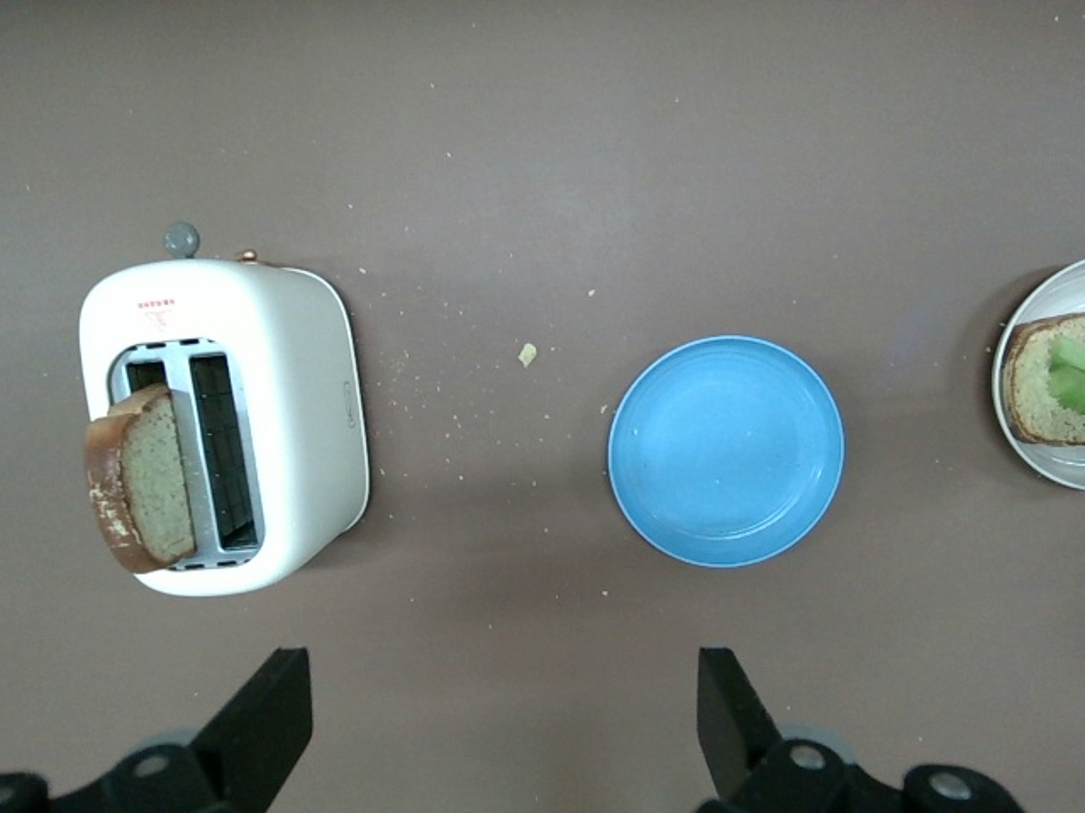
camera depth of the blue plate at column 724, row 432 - 56.5 cm
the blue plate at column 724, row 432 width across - 19.7 cm
